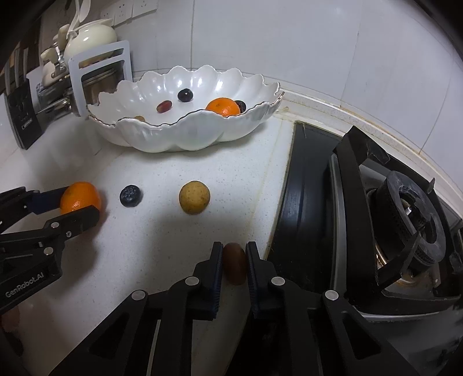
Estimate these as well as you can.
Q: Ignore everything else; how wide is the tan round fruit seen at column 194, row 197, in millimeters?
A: About 28 mm across.
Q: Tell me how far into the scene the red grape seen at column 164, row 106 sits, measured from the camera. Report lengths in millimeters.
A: The depth is 256 mm.
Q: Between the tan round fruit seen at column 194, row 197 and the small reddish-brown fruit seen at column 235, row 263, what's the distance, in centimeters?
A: Looks like 6.1 cm.
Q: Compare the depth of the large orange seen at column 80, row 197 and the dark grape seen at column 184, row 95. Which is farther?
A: My answer is the dark grape.
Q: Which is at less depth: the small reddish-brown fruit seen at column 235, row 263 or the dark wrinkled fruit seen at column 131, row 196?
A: It's the small reddish-brown fruit.
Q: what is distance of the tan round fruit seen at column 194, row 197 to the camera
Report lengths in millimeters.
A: I'd estimate 138 mm.
